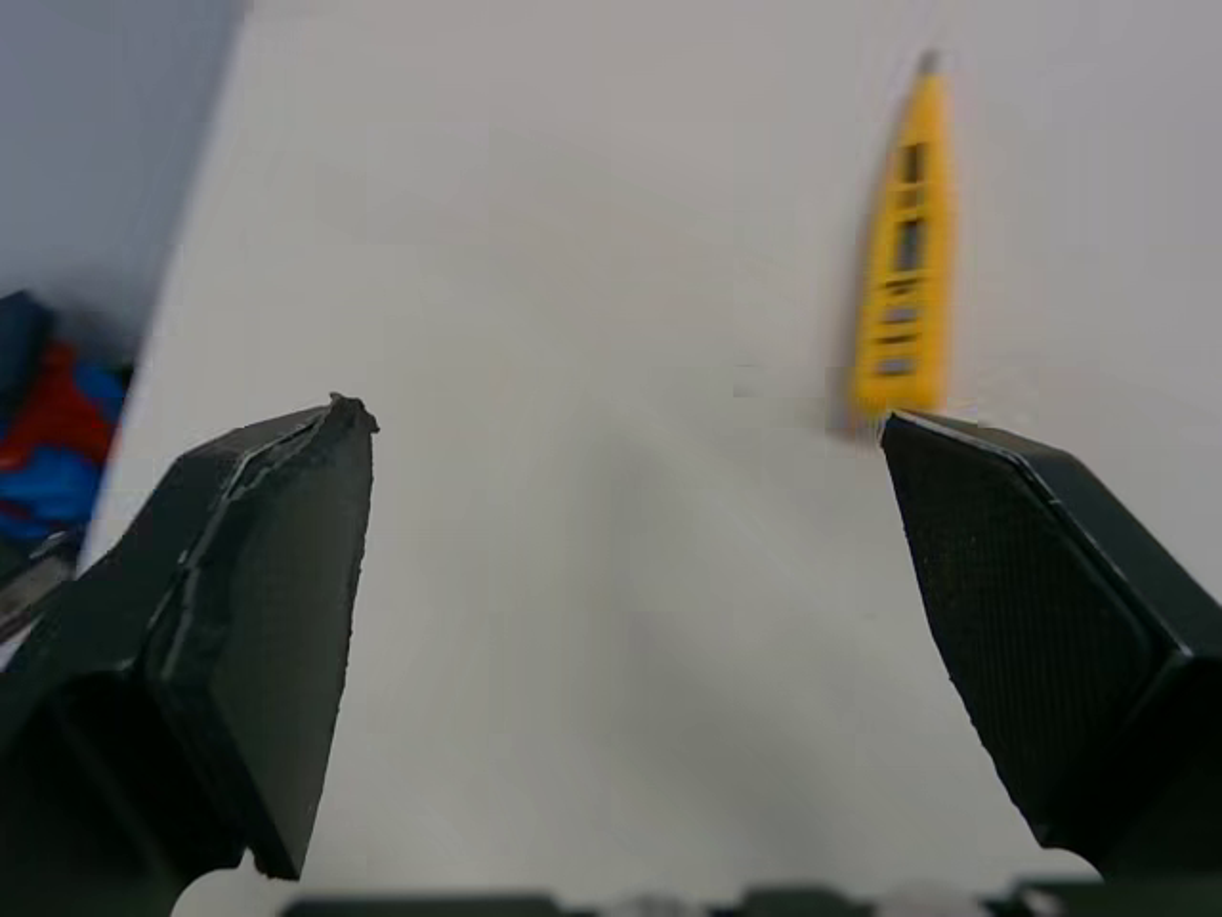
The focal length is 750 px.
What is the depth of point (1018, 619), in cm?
7.1
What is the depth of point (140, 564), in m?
0.059
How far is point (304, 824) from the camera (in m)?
0.070
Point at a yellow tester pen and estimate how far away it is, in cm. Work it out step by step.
Pixel: (905, 310)
Endpoints: (874, 235), (954, 240)
Apparent size = √((954 − 874)² + (240 − 235)²) = 80 px
Actual size ≈ 1.9 cm
Depth = focal length × actual size ÷ apparent size = 750 × 1.9 ÷ 80 = 17.8 cm
